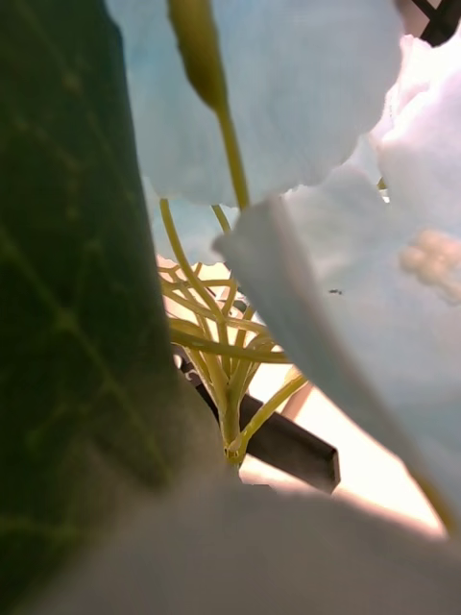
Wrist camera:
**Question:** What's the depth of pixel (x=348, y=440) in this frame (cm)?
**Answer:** 46.4 centimetres

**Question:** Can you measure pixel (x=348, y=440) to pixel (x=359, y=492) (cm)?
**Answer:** 6.4 centimetres

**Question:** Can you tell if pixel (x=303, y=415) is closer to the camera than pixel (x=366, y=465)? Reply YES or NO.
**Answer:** NO

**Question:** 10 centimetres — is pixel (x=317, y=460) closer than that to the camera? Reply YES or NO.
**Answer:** NO

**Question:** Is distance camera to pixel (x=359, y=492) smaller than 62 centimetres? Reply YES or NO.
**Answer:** YES

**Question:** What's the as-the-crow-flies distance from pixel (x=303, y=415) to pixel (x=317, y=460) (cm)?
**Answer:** 42.2 centimetres

